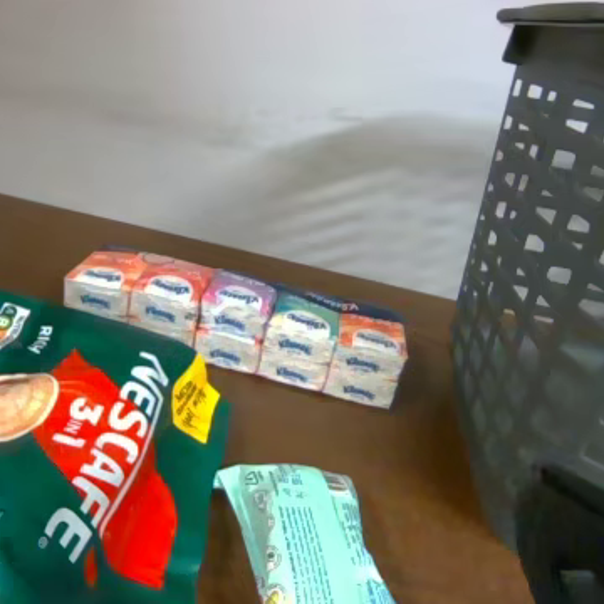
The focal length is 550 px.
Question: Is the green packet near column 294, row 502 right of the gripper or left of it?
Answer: right

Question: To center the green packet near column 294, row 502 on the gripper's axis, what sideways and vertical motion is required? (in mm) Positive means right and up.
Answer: 20, -142

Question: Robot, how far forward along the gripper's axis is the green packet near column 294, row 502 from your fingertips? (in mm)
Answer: 135

